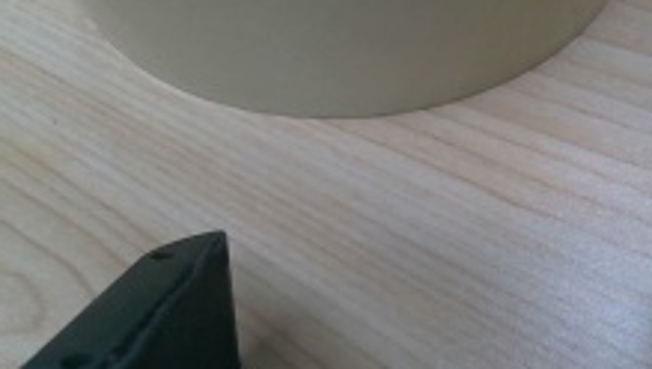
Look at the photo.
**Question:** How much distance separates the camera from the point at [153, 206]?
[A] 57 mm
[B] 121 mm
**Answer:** [B] 121 mm

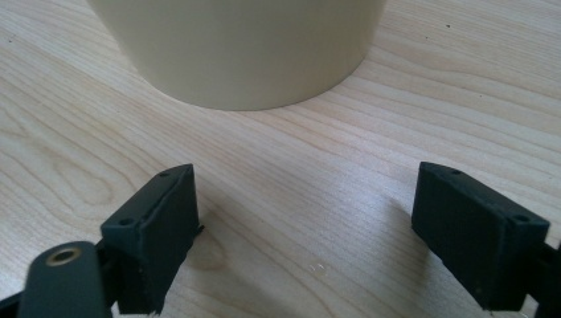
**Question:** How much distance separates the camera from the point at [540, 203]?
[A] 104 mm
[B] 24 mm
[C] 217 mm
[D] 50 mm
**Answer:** [A] 104 mm

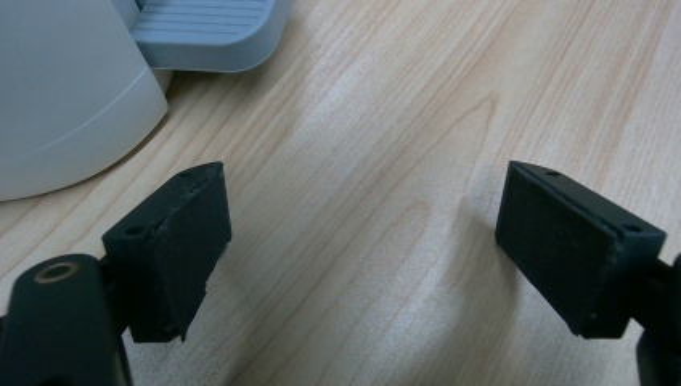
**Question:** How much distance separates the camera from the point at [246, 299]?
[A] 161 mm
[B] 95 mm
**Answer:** [B] 95 mm

